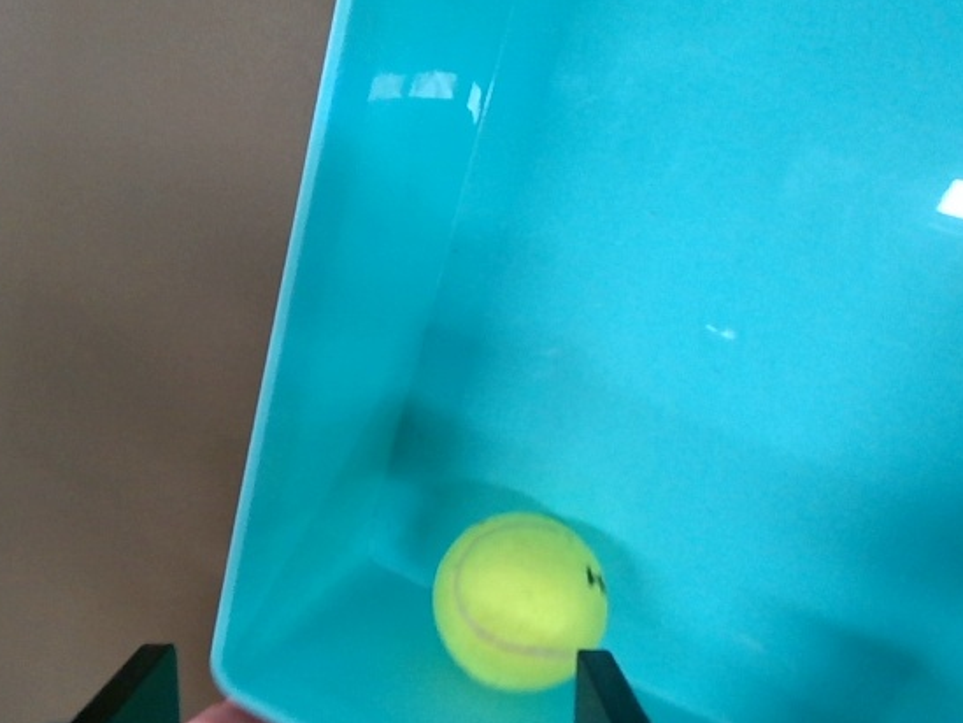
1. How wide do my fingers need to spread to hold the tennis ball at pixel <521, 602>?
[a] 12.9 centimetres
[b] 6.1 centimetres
[b] 6.1 centimetres
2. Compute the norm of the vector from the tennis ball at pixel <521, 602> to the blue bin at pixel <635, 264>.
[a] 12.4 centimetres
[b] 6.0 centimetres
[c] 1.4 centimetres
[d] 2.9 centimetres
[a] 12.4 centimetres
